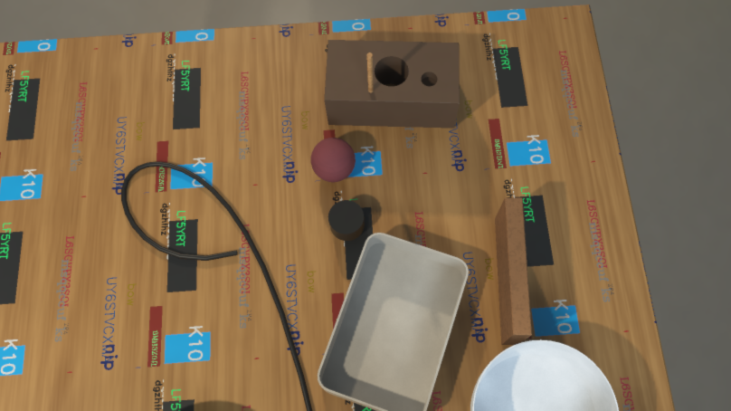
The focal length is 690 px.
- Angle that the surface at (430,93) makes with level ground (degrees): 0
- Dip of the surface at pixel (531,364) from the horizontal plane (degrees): 0
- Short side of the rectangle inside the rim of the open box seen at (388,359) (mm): 93
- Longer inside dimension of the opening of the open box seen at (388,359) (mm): 143
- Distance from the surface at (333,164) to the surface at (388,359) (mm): 184
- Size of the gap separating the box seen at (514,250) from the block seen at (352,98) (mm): 102
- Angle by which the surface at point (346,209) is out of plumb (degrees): 90
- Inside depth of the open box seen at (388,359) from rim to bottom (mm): 28
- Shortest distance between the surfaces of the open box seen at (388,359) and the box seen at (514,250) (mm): 31
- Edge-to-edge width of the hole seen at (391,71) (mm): 33
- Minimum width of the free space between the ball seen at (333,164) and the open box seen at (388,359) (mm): 65
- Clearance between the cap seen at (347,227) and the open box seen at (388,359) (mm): 14
